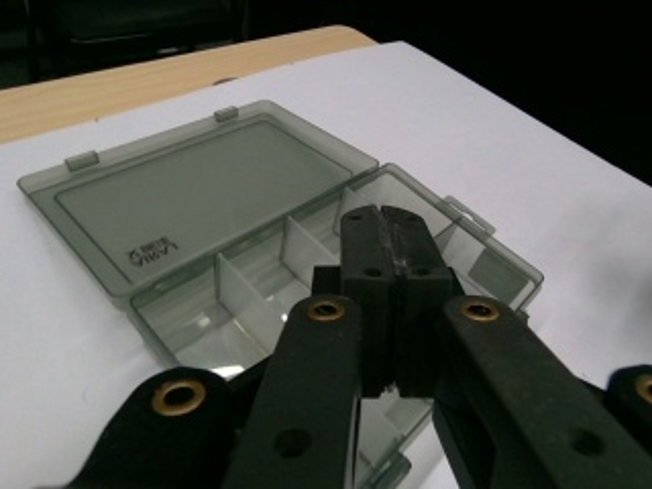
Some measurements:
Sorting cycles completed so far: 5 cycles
**Tell me which of the box at (225, 219) and the spot at pixel (161, 121) is more distant from the lens. Reply in plain English.**
Measured from the camera, the farther of the box at (225, 219) and the spot at pixel (161, 121) is the spot at pixel (161, 121).

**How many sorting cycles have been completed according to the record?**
According to the record, 5 cycles have been completed.

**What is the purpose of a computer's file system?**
A file system organizes how data is stored, named and retrieved on a storage device.

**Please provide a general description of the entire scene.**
A black robotic gripper extends over an open, translucent plastic case with divided compartments. The case rests on a white surface, with a strip of light wood visible behind it. The remainder of the background is largely dark.

**Which sits closer to the camera, the spot at pixel (418, 449) or the spot at pixel (33, 147), in this frame? Reply in plain English.**
When the spot at pixel (418, 449) and the spot at pixel (33, 147) are compared by distance to the camera, the closer is the spot at pixel (418, 449).

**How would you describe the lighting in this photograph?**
The lighting is dim and uneven, with the background falling into deep shadow.

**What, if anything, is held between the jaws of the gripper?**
Nothing; the jaws appear closed and empty.

